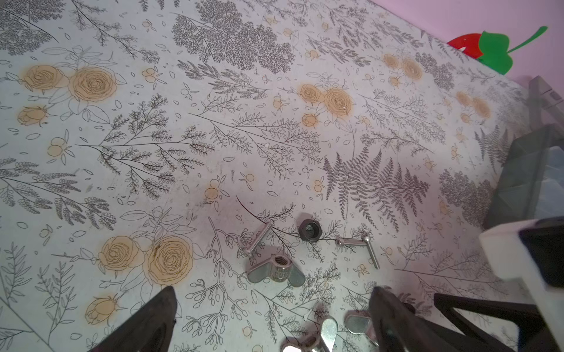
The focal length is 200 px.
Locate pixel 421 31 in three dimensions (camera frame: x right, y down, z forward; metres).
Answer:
(0.271, -0.264, 0.368)

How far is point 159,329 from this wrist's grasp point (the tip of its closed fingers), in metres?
0.050

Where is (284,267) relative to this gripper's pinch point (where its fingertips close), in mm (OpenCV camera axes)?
(7, 20, 79)

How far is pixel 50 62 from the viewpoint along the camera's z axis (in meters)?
0.197

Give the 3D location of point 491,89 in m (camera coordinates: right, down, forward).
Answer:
(0.402, -0.164, 0.369)

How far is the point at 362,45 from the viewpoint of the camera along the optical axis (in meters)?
0.317

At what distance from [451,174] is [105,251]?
1.372 feet

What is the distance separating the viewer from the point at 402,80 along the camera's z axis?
31.7 centimetres

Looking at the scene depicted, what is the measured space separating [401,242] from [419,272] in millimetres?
37

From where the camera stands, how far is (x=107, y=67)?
8.24 inches

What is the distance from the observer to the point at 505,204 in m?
0.261

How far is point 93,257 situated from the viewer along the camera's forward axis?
0.162 metres

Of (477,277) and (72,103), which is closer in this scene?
(72,103)

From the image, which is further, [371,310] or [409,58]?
[409,58]

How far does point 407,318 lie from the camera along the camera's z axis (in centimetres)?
7.2

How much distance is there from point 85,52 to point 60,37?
0.091 feet

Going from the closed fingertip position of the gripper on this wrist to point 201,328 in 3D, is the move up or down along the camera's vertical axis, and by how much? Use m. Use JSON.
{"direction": "down", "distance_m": 0.065}

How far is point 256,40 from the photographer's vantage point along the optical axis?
0.268 m

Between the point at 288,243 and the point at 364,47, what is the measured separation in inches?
12.39

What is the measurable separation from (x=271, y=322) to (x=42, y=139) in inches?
10.19

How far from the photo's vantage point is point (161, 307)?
8.1cm

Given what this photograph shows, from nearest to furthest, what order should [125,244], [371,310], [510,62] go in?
[371,310]
[125,244]
[510,62]

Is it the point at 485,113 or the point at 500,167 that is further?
the point at 485,113

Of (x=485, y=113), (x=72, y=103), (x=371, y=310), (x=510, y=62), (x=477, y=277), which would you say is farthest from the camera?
(x=510, y=62)

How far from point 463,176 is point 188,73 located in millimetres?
395

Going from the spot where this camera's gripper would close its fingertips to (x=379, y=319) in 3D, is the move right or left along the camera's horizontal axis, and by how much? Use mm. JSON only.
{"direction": "right", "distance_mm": 45}

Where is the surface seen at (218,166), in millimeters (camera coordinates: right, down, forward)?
(-61, -16, 208)
